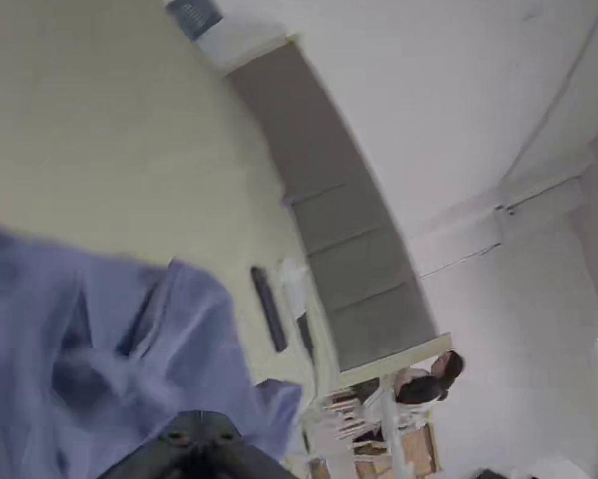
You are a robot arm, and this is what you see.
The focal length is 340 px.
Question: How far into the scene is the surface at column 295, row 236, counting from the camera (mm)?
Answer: Around 921 millimetres.

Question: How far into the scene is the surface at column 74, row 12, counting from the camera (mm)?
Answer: Around 271 millimetres.

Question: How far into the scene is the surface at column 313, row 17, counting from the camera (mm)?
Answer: Around 1210 millimetres.

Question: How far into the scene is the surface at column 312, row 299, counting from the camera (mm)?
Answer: Around 858 millimetres.

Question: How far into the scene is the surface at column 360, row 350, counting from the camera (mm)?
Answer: Around 875 millimetres.

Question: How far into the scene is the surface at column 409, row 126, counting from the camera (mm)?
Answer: Around 2236 millimetres.

